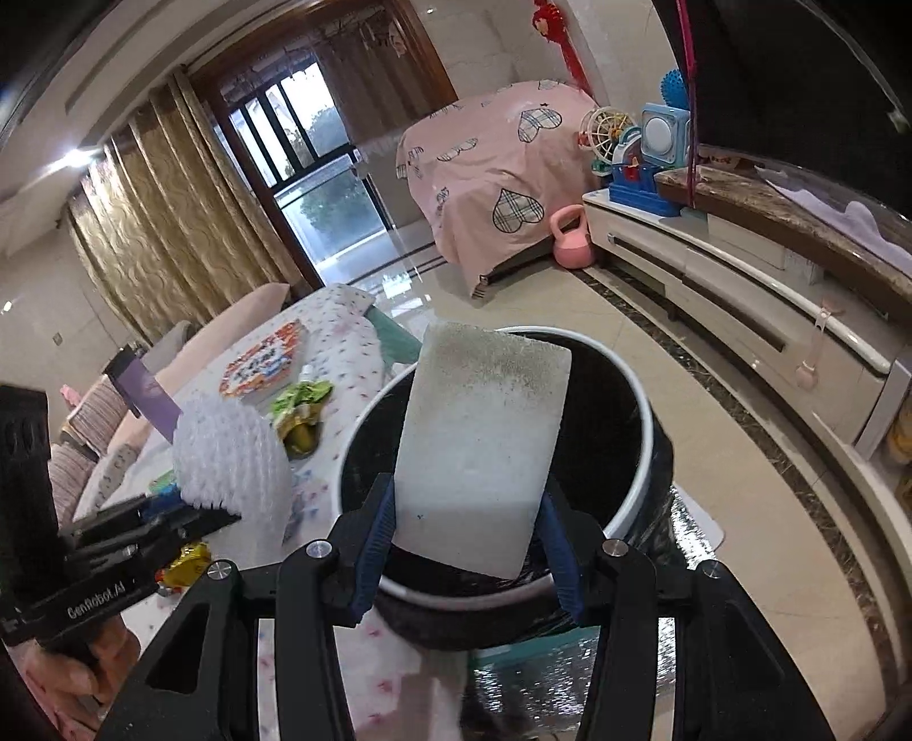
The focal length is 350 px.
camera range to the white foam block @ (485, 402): 4.1 inches
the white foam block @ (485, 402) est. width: 1.8 inches
